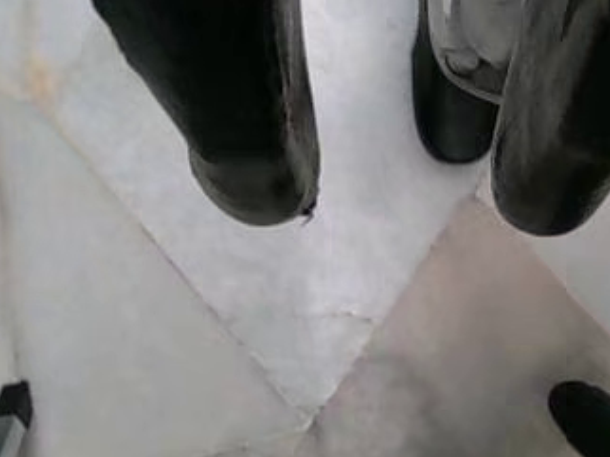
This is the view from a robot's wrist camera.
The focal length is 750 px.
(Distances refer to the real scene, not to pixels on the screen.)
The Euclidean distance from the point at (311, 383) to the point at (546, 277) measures 204mm.
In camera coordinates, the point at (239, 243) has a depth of 599mm.
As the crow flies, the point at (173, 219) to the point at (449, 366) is 248mm.
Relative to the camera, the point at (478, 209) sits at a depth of 577mm.
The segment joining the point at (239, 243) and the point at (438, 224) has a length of 157mm.
